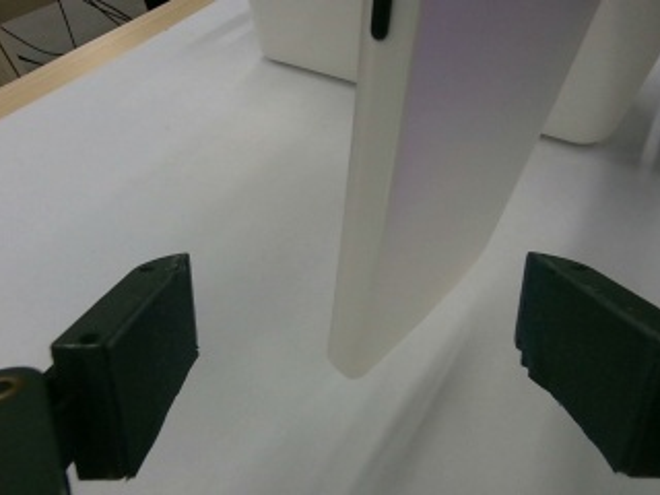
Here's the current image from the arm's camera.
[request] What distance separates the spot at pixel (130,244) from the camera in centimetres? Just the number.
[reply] 23.9
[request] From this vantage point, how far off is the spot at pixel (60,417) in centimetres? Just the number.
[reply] 6.3
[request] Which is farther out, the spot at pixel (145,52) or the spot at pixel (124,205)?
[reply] spot at pixel (145,52)
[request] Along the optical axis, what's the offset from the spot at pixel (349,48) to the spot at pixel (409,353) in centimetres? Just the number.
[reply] -11.2
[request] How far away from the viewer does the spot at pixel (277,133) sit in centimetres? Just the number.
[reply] 30.1
